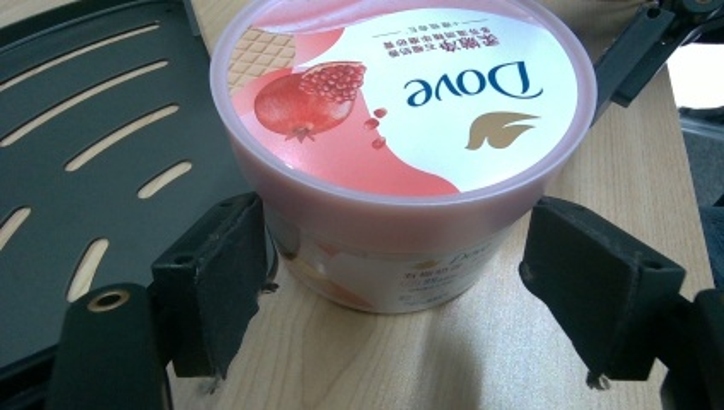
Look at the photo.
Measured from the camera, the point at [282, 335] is 12.4 cm away.
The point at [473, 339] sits 12.4 cm from the camera.
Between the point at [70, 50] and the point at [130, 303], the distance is 22.3 cm.
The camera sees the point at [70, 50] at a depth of 21.1 cm.
